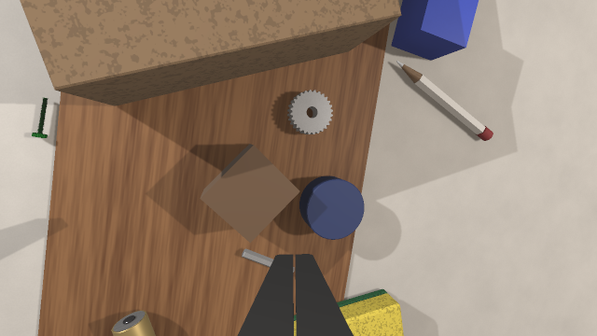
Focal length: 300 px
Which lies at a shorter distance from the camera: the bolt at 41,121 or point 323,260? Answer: The bolt at 41,121
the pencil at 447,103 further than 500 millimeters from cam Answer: No
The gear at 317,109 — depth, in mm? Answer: 210 millimeters
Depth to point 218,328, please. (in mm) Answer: 222 millimeters
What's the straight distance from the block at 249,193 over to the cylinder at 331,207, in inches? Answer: 2.4 inches
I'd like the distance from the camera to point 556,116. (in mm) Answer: 276 millimeters
